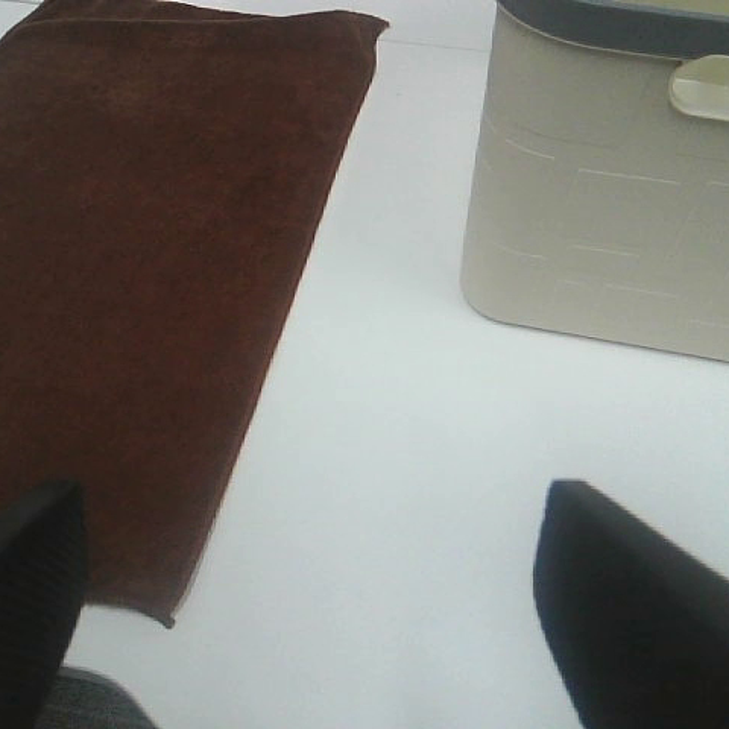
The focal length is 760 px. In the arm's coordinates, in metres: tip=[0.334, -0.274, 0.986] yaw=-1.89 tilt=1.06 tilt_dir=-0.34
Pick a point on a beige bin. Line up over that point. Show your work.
Beige bin: at (638, 213)
Where the gripper would land: below the image
Offset right in the image ≈ 0.175 m
Offset up in the image ≈ 0.240 m
Image right, in the arm's axes = (cos(yaw), sin(yaw)) = (cos(-1.89), sin(-1.89)) = (-0.314, -0.949)
Image up, in the arm's axes = (-sin(yaw), cos(yaw)) = (0.949, -0.314)
Move = offset right × image right + offset up × image up = 0.175 × (-0.314, -0.949) + 0.240 × (0.949, -0.314) = (0.173, -0.241) m
New position = tip + move = (0.334, -0.274) + (0.173, -0.241) = (0.507, -0.515) m
Distance to move = √(0.173² + (-0.241)²) = 0.297 m
Lined up before moving (within 0.02 m)? 0.297 ≥ 0.02, so no
